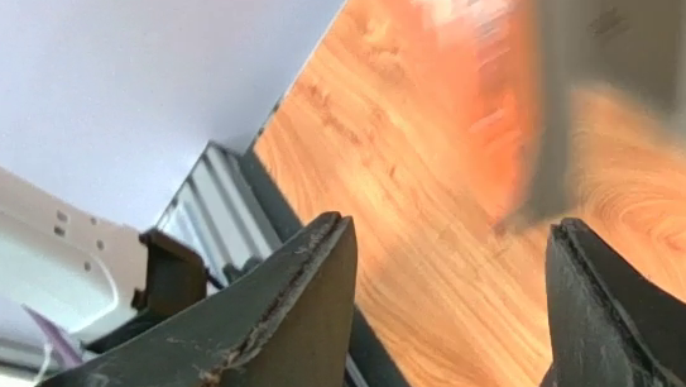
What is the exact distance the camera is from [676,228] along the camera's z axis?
410 mm

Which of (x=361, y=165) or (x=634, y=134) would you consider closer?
(x=634, y=134)

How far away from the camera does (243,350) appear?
0.089m

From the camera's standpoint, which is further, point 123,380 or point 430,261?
point 430,261

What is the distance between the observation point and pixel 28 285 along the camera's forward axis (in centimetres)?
50.6

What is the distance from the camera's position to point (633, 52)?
0.077 metres

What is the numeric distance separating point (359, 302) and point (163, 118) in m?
0.369

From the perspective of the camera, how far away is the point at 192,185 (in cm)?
89.2

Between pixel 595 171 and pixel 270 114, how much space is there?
0.492 m

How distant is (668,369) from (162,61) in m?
0.799

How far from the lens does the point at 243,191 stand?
79.9 cm

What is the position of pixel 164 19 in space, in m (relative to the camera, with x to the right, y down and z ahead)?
(-0.170, -0.170, 0.807)

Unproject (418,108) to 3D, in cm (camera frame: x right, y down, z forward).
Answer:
(6.0, -6.6, 62.7)

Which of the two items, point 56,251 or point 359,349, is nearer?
point 56,251

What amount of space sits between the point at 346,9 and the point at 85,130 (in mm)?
293

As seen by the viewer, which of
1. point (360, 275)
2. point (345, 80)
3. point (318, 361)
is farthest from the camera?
point (345, 80)

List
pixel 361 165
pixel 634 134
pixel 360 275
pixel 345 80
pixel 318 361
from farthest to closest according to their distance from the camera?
1. pixel 345 80
2. pixel 361 165
3. pixel 360 275
4. pixel 634 134
5. pixel 318 361

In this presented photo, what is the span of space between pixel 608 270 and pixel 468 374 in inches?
15.66

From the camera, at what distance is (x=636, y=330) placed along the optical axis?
3.47 inches

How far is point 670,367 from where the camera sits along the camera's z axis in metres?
0.076

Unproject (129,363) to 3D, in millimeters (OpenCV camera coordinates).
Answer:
(-21, 17, 85)

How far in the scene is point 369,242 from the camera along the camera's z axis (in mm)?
615

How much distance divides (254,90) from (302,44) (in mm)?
71
